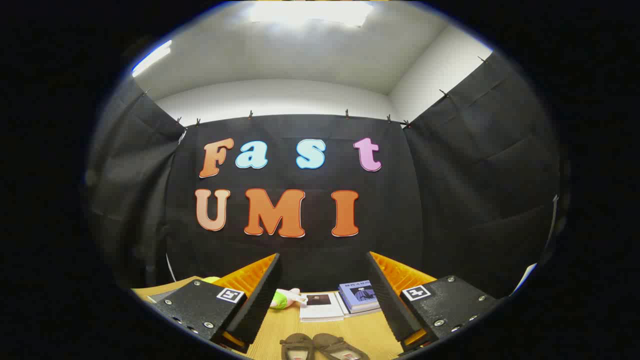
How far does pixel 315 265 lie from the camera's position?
2.729 feet

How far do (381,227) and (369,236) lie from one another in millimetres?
98

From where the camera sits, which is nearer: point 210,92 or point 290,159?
point 290,159

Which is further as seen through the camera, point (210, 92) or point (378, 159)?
point (210, 92)

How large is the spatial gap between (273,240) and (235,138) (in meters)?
0.88

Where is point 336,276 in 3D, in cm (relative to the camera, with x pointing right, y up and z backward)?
(7.2, -60.0, -81.7)

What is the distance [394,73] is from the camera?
1.70m

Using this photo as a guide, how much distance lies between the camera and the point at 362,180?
1034mm

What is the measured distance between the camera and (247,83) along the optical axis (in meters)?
1.61

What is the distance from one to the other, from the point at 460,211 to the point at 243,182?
1357 millimetres

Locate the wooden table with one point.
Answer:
(365, 332)

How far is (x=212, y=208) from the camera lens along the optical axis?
87.3 centimetres

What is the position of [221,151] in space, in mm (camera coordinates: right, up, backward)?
(-761, 300, -1015)

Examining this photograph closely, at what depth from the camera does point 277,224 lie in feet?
2.92

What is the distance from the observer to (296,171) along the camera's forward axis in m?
1.01

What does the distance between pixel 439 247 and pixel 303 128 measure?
133.1cm

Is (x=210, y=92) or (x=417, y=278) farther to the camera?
(x=210, y=92)

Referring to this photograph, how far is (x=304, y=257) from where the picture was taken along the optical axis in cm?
84.3
